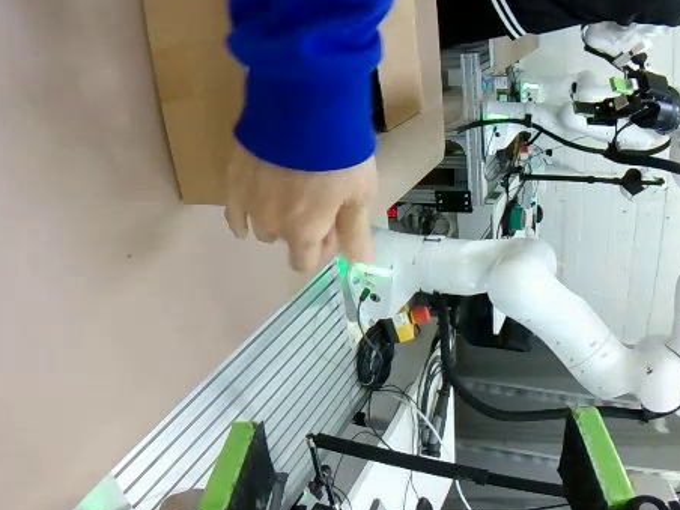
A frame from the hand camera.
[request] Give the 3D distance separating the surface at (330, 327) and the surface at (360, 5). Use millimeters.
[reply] 811 mm.
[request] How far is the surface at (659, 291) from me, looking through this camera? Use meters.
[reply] 3.374 m.
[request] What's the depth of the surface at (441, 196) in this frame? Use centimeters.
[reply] 209.8 cm.
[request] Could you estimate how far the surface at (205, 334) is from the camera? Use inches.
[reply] 20.8 in.
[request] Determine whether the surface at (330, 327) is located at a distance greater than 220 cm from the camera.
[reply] No.
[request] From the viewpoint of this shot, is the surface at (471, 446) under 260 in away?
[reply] Yes.
